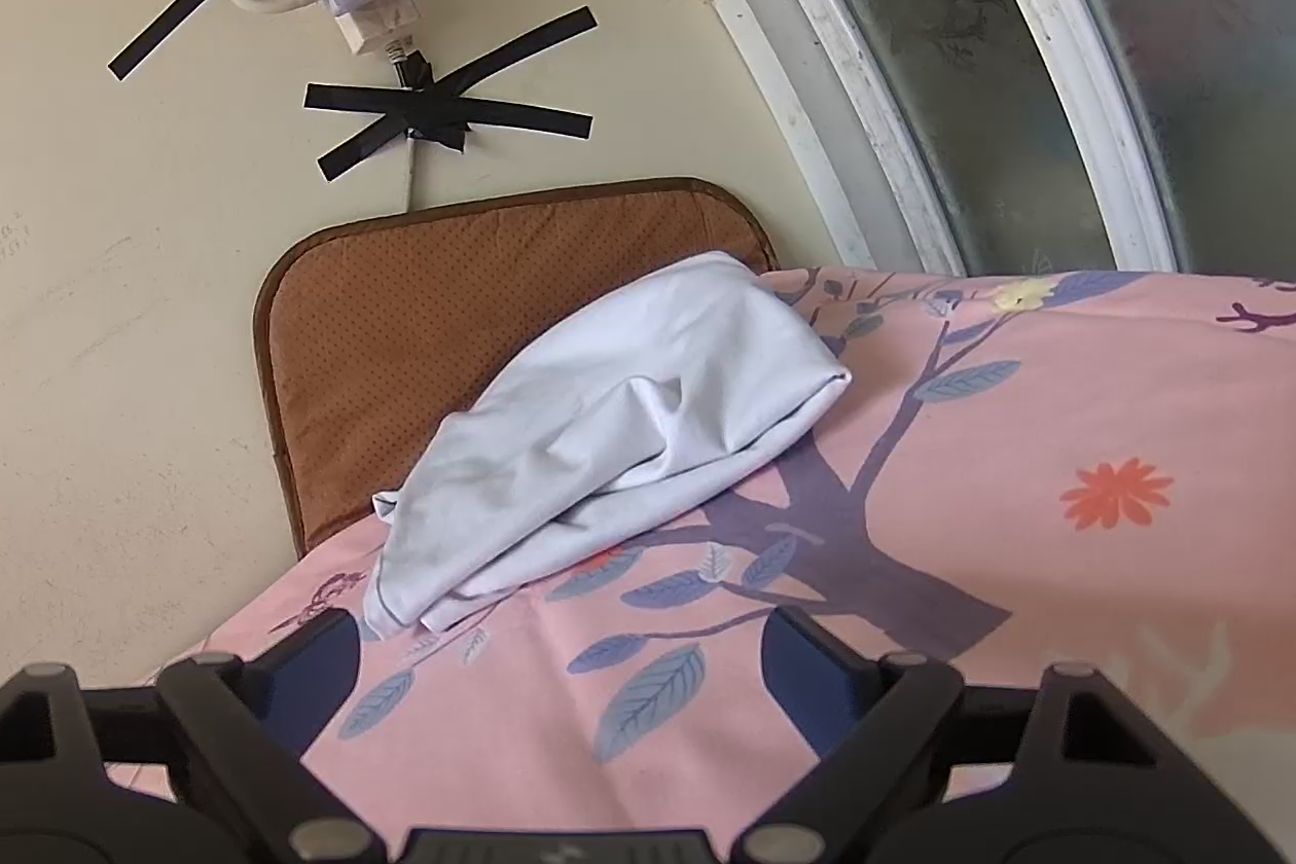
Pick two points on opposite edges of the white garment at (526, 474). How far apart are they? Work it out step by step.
Real span ≈ 22.6 cm
Opposite edges: (376, 565), (795, 314)
Apparent span = √((795 - 376)² + (565 - 314)²) = 488 px
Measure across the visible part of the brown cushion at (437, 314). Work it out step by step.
Real span ≈ 34.6 cm
Opposite edges: (269, 417), (659, 180)
Apparent span = √((659 - 269)² + (417 - 180)²) = 456 px
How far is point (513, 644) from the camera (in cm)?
29.3
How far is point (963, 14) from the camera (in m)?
0.409
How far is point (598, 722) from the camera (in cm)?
22.2
